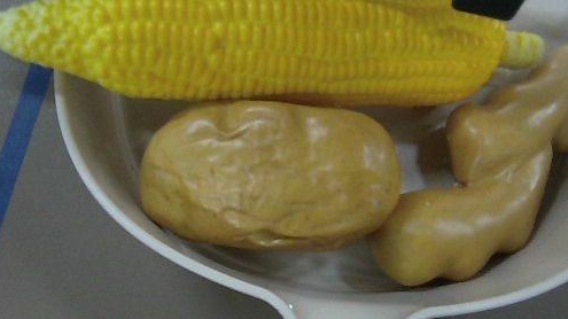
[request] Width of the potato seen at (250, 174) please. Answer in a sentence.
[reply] Edge to edge, the potato seen at (250, 174) spans 50 mm.
